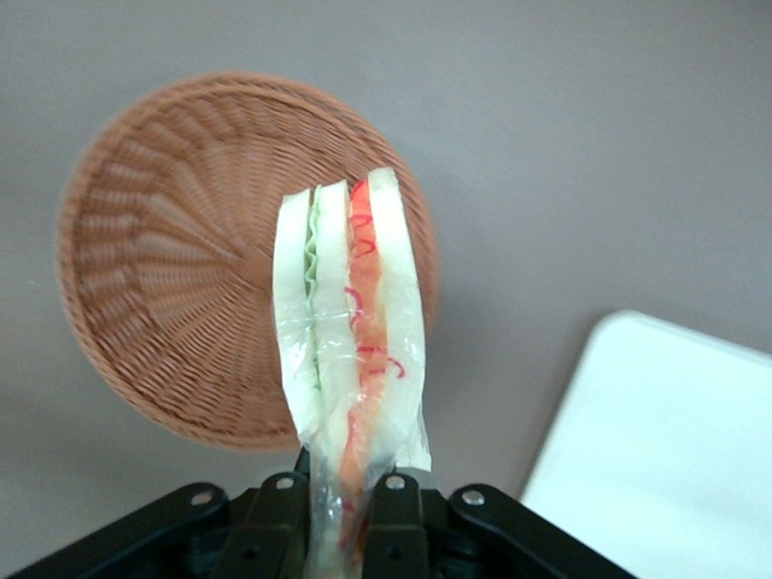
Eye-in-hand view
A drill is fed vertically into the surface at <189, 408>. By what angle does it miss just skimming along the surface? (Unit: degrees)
37
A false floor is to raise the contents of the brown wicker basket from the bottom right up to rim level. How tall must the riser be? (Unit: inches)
2
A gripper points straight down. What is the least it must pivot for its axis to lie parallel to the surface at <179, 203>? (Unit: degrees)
89
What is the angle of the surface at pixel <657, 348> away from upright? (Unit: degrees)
90
